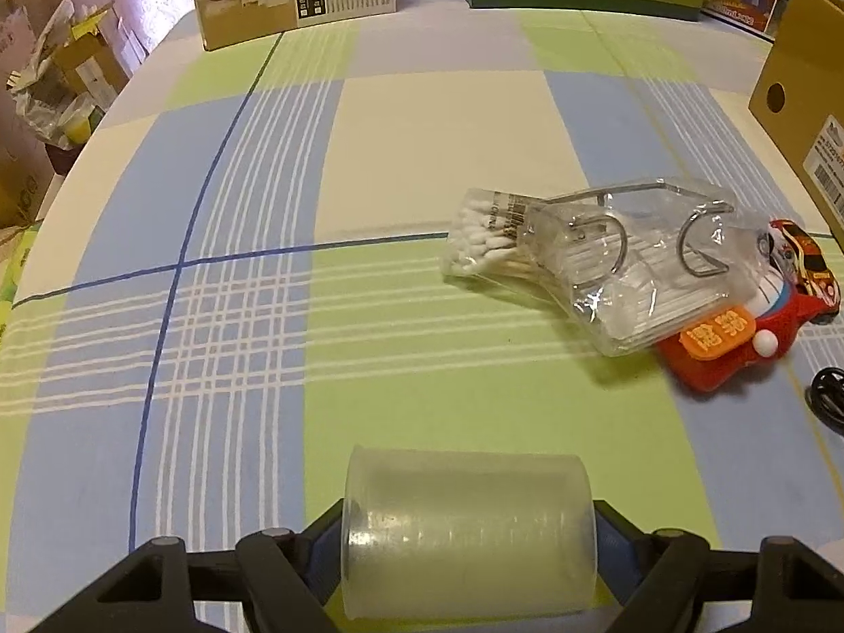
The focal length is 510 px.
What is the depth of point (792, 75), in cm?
26.3
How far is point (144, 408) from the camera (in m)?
0.18
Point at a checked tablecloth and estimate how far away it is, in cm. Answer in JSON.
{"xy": [250, 360], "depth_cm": 19.5}
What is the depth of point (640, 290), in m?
0.18
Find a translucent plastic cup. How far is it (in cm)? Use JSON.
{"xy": [464, 532], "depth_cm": 12.7}
